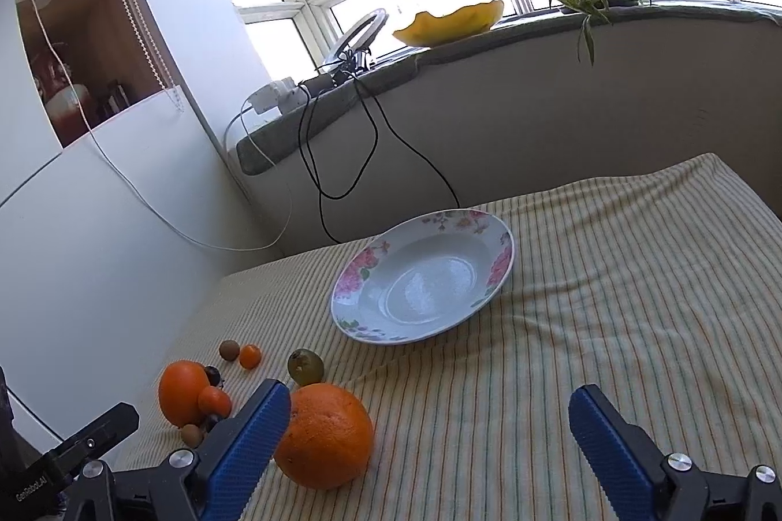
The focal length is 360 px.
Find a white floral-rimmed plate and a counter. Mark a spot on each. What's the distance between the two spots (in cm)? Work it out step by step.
White floral-rimmed plate: at (361, 267), depth ≈ 36.6 cm
Counter: at (626, 326), depth ≈ 22.1 cm
Difference in the image plane ≈ 21.2 cm
Depth difference = 36.6 - 22.1 = 14.5 cm
Distance = sqrt(difference in the image plane^2 + depth difference^2) = sqrt(21.2^2 + 14.5^2) = 25.7 cm
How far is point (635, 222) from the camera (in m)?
0.291
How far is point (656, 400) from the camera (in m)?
0.173
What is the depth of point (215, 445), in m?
0.070
